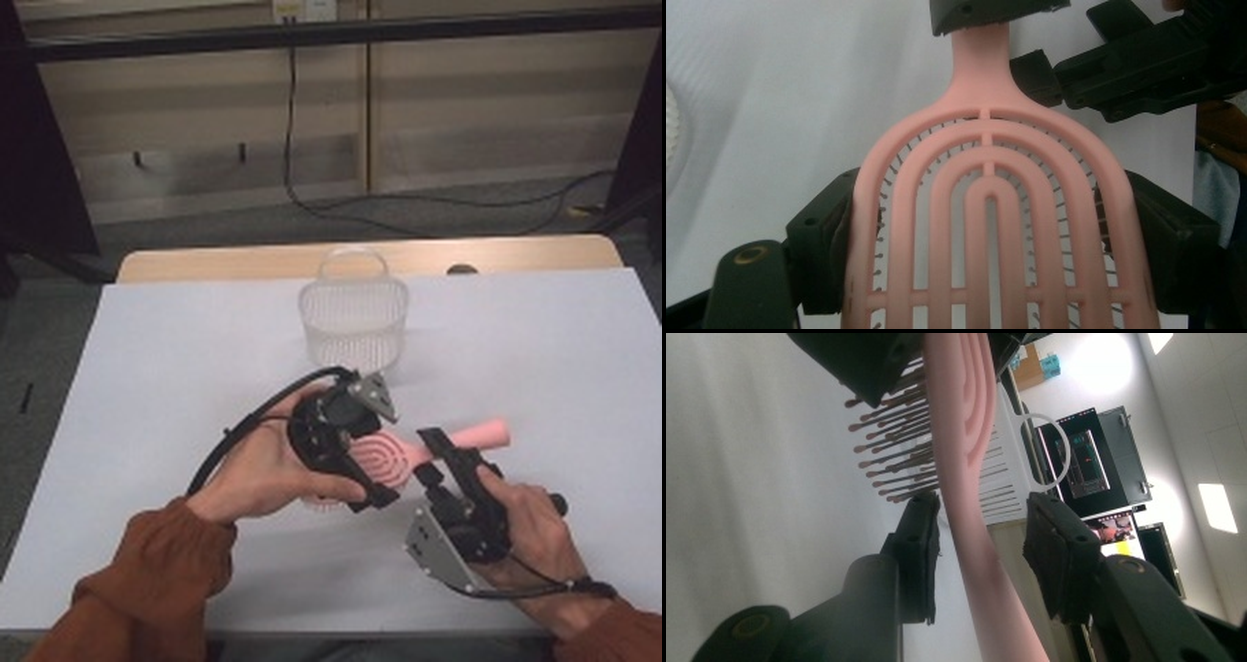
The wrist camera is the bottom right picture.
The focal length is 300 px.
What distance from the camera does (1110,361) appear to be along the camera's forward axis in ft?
12.195

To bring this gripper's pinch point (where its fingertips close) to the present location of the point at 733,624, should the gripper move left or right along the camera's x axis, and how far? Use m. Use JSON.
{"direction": "left", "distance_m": 0.050}

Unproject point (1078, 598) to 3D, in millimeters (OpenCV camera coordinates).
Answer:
(31, 25, 75)

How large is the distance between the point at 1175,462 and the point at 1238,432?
959 millimetres

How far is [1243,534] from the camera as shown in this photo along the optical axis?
278.9 cm

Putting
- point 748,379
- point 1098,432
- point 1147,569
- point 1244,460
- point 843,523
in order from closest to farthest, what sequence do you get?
1. point 1147,569
2. point 748,379
3. point 843,523
4. point 1098,432
5. point 1244,460

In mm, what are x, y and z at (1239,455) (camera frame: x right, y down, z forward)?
(2508, -371, 2609)

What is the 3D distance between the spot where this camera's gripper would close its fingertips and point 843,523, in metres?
0.093

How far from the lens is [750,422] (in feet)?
0.434

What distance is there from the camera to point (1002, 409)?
0.257 meters

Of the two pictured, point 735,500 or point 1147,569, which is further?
point 735,500

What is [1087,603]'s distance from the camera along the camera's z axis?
75mm

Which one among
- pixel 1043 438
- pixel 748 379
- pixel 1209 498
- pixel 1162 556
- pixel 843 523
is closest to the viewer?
pixel 748 379

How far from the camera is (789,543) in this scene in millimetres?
134

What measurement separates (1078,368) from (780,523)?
438.5cm

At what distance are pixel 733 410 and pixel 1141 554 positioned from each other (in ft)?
6.061

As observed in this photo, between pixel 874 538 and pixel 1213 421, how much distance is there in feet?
12.105

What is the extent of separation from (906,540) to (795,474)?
3.94 inches

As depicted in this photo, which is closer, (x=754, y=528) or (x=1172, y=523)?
(x=754, y=528)

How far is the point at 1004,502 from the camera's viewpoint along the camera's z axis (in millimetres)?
272

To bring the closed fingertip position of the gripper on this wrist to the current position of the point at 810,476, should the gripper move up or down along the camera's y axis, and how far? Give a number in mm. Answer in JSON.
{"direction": "up", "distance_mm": 20}

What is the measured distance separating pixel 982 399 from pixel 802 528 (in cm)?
10.5

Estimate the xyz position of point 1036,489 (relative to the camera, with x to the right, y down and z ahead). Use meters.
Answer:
(0.089, -0.009, 0.327)

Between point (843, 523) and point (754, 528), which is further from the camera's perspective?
point (843, 523)

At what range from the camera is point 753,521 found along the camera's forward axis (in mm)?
121

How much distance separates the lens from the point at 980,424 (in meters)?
0.099

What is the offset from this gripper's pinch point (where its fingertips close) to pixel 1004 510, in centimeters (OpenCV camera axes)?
(3.7, 0.4, 17.1)
